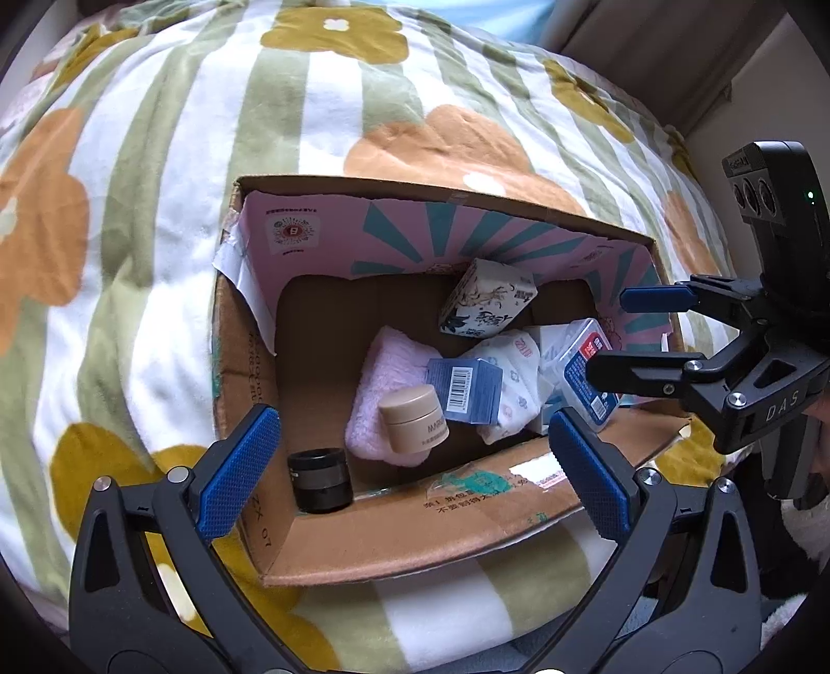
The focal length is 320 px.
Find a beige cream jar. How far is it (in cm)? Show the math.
Pixel: (414, 419)
Edge pixels: (383, 430), (442, 412)
Size in pixels = √((442 - 383)² + (430 - 412)²) = 62 px
True size ≈ 3.2 cm
Distance from the camera = focal length × true size / size in pixels = 320 × 3.2 / 62 = 16.5 cm
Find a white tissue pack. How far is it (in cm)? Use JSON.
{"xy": [488, 298], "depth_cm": 19.7}
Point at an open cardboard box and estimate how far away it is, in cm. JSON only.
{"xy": [395, 534], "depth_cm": 12.8}
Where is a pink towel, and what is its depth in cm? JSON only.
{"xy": [387, 374], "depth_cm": 18.0}
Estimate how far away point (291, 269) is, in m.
0.191
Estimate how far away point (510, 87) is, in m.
0.458
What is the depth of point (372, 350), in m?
0.191
